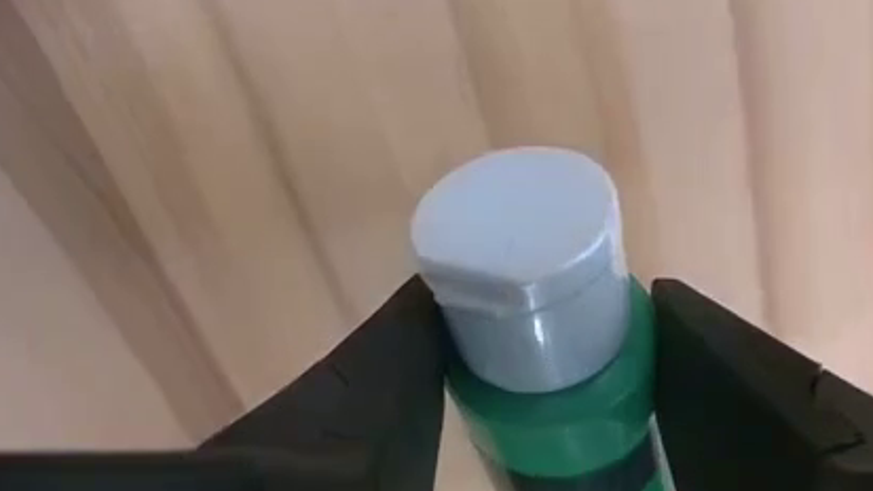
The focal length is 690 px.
How far into the scene is the cap, counting from the camera?
A) 8.4 centimetres B) 84.5 centimetres C) 18.2 centimetres D) 39.2 centimetres
Answer:
A) 8.4 centimetres
Width of the cap please.
A) 7.8 centimetres B) 2.4 centimetres C) 3.6 centimetres D) 5.3 centimetres
Answer:
B) 2.4 centimetres
